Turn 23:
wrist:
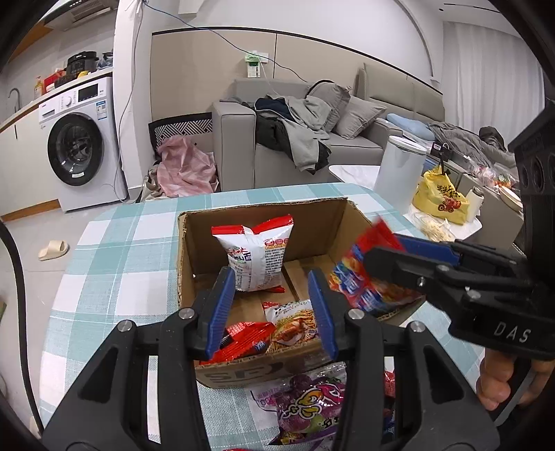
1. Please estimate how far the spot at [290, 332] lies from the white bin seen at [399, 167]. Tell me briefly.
30.2 inches or so.
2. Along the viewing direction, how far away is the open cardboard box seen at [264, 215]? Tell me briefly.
Close to 11.9 inches.
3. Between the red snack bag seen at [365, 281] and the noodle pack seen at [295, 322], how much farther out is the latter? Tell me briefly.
Roughly 1.3 inches farther from the camera.
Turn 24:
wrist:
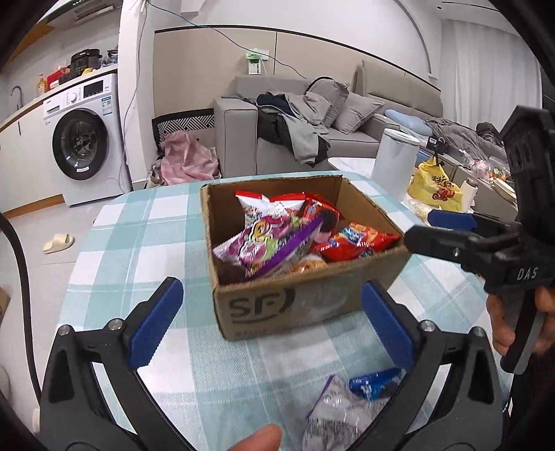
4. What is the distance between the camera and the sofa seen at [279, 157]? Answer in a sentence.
I'd say 65.6 inches.
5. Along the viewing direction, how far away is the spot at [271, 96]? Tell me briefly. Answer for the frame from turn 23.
About 71.8 inches from the camera.
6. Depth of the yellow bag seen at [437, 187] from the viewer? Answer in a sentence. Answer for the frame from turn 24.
I'd say 31.9 inches.
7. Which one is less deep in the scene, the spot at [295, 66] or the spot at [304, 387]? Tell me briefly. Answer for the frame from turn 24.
The spot at [304, 387], it seems.
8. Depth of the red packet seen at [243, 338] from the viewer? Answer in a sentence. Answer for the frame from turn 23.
I'd estimate 7.3 inches.
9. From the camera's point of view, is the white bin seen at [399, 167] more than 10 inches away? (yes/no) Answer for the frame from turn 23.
Yes
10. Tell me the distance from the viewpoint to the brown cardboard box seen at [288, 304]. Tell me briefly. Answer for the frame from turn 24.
8.5 inches, roughly.
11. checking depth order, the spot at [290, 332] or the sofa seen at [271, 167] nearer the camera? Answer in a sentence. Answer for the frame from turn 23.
The spot at [290, 332] is in front.
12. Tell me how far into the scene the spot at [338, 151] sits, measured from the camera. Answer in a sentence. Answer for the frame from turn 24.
The depth is 68.3 inches.
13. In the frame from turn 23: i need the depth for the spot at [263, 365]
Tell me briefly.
5.4 inches, roughly.
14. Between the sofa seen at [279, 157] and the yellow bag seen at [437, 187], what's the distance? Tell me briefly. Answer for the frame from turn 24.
Just about 46.6 inches.
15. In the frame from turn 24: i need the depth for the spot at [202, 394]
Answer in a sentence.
That's 7.3 inches.
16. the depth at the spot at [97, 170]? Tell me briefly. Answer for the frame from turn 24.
Roughly 50.8 inches.
